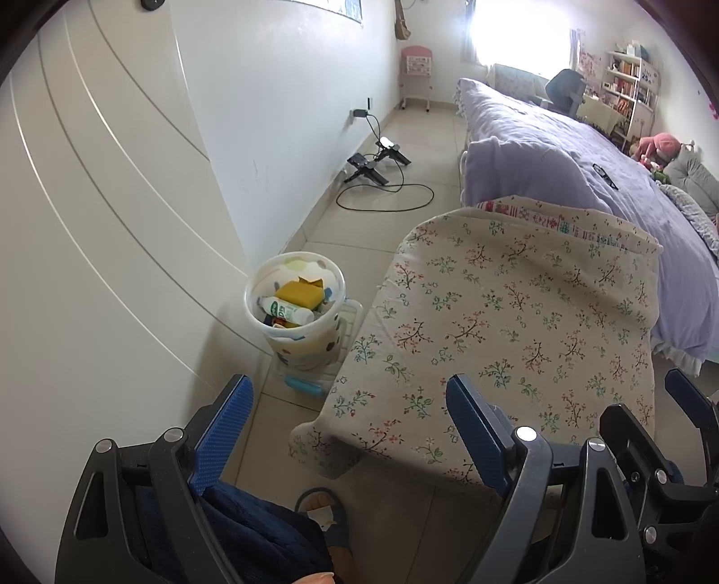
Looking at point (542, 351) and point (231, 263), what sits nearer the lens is point (542, 351).
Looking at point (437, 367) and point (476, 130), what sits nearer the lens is point (437, 367).
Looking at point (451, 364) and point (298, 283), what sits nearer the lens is point (451, 364).
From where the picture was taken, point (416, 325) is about 39 centimetres away.
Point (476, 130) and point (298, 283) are 86 centimetres apart.
